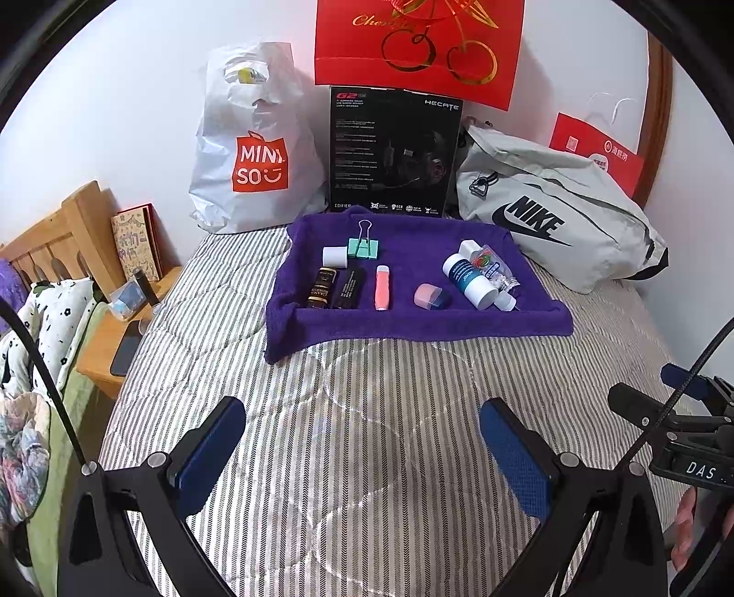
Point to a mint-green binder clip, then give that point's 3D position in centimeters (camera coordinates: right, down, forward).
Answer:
[364, 247], at (0.1, -10.0, 38.5)

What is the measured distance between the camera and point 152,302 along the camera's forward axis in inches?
21.47

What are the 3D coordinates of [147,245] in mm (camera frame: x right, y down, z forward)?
(-566, -193, 564)

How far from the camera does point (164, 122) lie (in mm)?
394

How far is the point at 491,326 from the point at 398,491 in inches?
7.81

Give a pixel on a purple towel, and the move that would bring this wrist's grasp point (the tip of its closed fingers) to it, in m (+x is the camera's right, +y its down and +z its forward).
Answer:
[413, 322], offset (0.051, -0.032, 0.151)

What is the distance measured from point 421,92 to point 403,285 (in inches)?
12.15

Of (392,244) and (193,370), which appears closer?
(193,370)

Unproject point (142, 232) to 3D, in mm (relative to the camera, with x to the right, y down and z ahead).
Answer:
(-575, -227, 542)

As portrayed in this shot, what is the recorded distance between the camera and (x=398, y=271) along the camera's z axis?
374 mm

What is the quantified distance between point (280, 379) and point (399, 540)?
0.602ft

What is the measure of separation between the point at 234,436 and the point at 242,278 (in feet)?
1.020

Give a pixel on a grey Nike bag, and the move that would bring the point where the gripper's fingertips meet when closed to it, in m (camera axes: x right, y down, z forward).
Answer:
(551, 216), offset (0.296, -0.196, 0.219)

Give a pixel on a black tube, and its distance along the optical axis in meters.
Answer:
(350,288), 0.331 meters

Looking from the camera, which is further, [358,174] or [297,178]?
[358,174]

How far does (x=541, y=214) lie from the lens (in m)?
0.360

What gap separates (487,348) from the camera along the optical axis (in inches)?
11.70

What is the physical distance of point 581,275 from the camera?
1.158 ft

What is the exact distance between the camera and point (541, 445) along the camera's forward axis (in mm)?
72

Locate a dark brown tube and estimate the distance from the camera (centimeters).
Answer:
(322,288), 33.0 centimeters

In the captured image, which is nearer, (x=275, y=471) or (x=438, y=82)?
(x=275, y=471)

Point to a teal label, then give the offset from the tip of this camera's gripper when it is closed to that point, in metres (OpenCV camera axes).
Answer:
(465, 278), offset (0.125, -0.084, 0.195)

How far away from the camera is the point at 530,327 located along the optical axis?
29.6 cm
